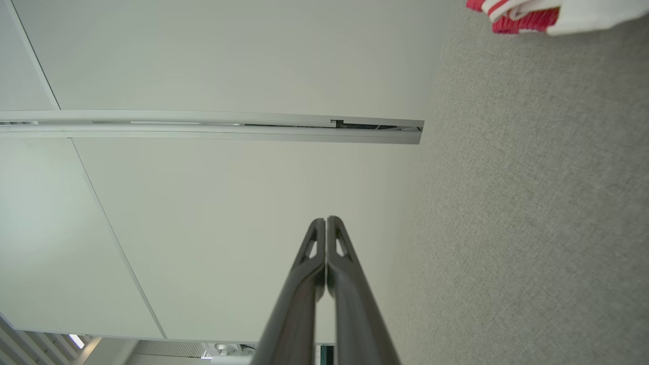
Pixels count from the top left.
- What is the depth value of the spot at pixel <600, 126>?
- around 117 mm
- Any idea how far the spot at pixel <556, 89> is from the spot at pixel <568, 350>?
- around 147 mm
- how far away is the spot at pixel <592, 289> from the camera in this shot
- around 117 mm
